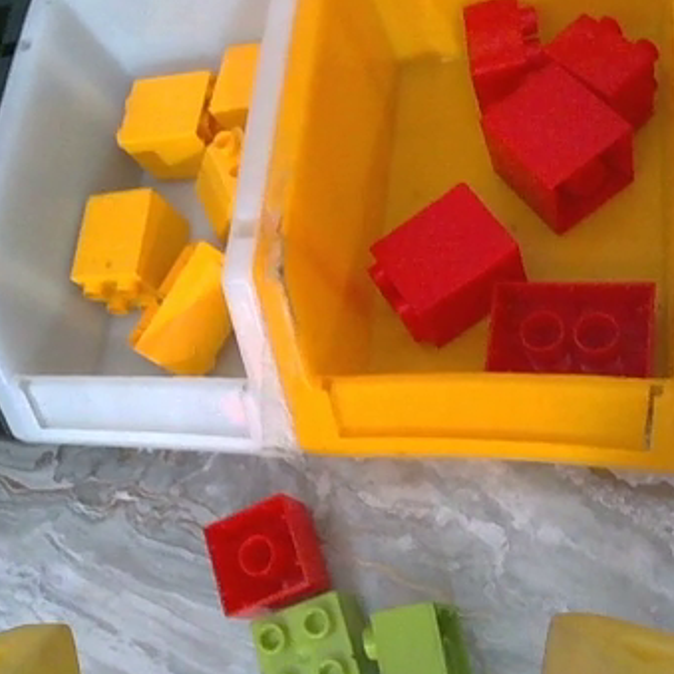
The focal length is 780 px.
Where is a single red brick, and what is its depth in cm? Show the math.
Position in the image: (269, 555)
Edges: (213, 573), (316, 539)
Apparent size = sqrt((316 - 213)^2 + (573 - 539)^2) = 108 px
True size ≈ 3.6 cm
Distance from the camera = focal length * true size / apparent size = 780 * 3.6 / 108 = 26.0 cm
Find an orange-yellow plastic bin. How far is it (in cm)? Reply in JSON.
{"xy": [502, 412], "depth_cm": 22.1}
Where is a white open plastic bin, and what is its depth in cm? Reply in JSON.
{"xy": [142, 408], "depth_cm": 27.1}
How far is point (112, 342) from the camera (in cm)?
33.3
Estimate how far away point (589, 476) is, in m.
0.244
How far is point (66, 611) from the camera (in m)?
0.303
